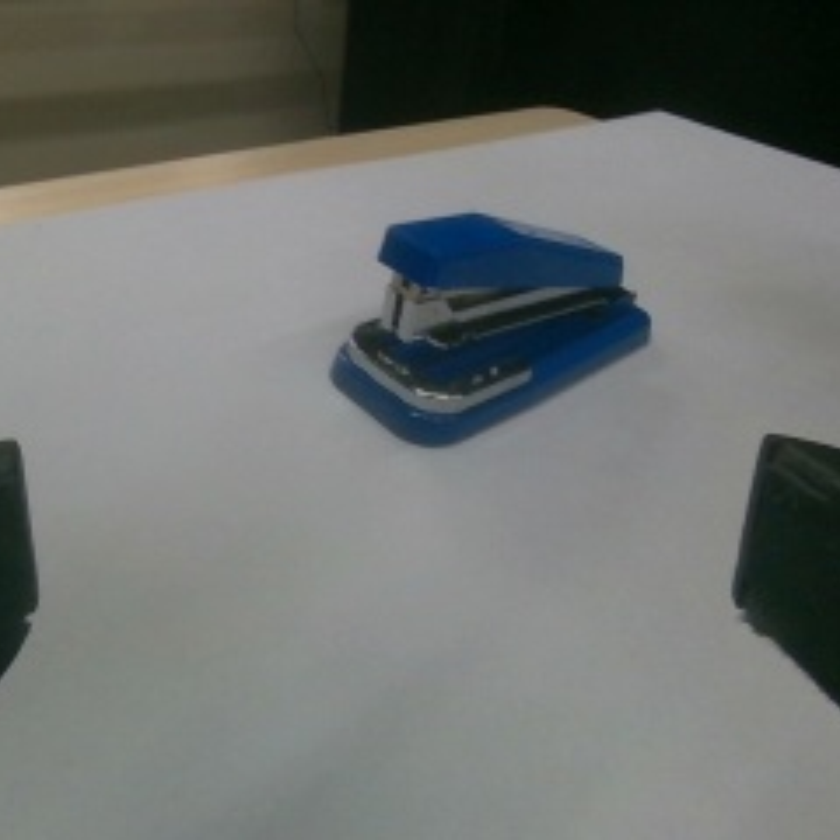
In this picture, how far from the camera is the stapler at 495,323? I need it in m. 0.261 meters
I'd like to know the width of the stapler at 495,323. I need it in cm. 7.2 centimeters
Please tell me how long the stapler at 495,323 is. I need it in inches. 4.3 inches
